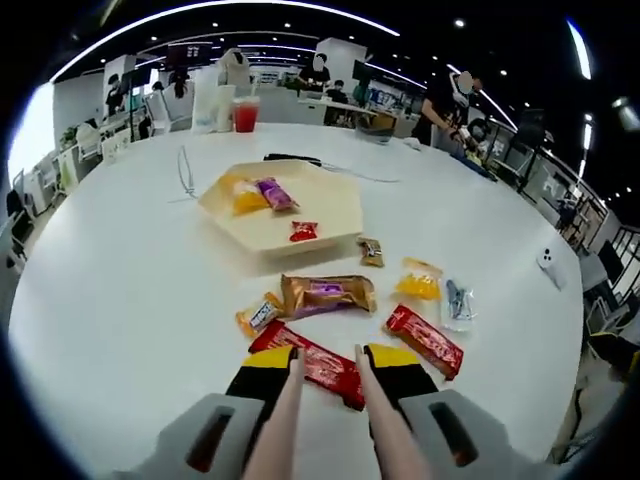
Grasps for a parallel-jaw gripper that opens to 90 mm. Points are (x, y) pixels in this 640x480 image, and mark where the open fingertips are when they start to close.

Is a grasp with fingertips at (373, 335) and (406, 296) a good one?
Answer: No

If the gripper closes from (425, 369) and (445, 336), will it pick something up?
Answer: Yes

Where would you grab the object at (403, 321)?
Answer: [[415, 371], [432, 318]]

